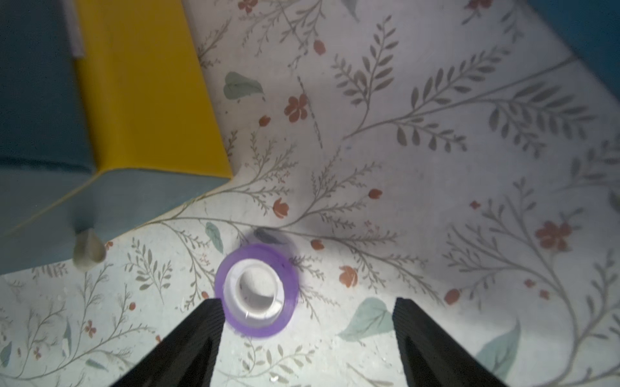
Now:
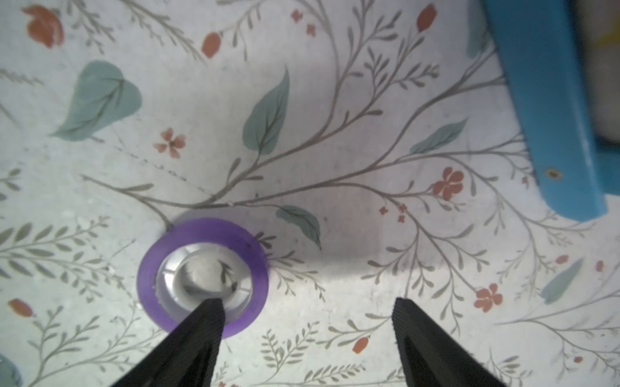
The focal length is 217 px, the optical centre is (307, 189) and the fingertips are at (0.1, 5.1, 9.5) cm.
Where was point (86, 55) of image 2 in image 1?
[366, 293]
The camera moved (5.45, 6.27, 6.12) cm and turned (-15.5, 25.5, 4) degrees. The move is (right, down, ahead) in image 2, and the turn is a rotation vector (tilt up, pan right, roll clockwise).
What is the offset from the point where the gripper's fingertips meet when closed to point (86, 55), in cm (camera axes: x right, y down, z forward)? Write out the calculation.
Match in image 1: (366, 293)
Lens distortion: small
Corrected for the turn = (366, 293) rotated by (15.5, -25.5, -4) degrees = (271, 225)
Parallax in x = 271 - 86 = 185 px
Pixels from centre = 271 - 307 = -36 px
Depth = (focal length × move right - pixels from centre × move ahead) / parallax = (217 × 5.45 - (-36) × 6.12) / 185 = (1182.65 - (-220.32)) / 185 = 1402.97 / 185 = 7.6 cm
Right of the camera ≈ -7.8 cm
Down from the camera ≈ -4.4 cm
Offset = (right, down, depth) - fingertips = (-7.8, -4.4, 7.6) - (0.1, 5.1, 9.5) = (-7.9, -9.5, -1.9) cm
Would closing now pinch that exact spot? no
